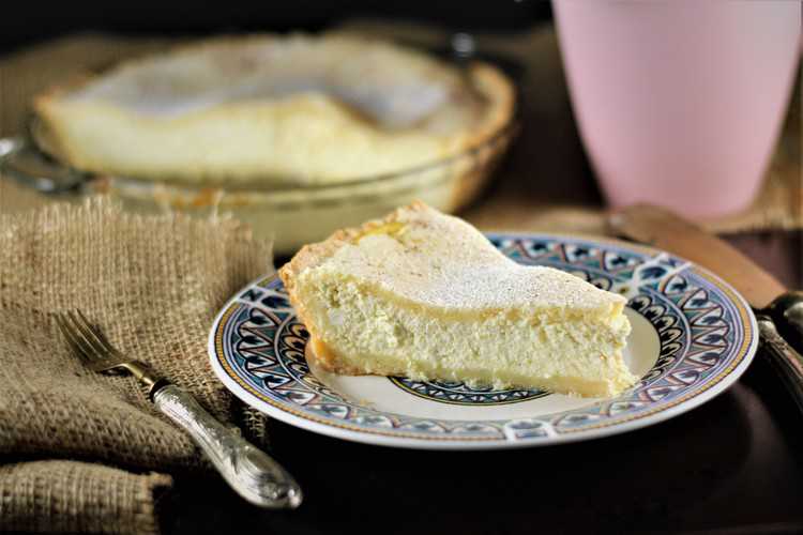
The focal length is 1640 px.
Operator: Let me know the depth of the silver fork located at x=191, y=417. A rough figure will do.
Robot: 578 mm or so.
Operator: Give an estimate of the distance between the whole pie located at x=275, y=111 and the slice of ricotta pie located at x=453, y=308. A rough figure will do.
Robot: Roughly 258 mm.
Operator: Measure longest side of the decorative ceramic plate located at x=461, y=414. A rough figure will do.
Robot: Somewhere around 194 mm.
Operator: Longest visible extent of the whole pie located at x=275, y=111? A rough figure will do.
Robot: close to 248 mm
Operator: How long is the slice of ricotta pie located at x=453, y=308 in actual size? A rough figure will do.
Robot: 132 mm.
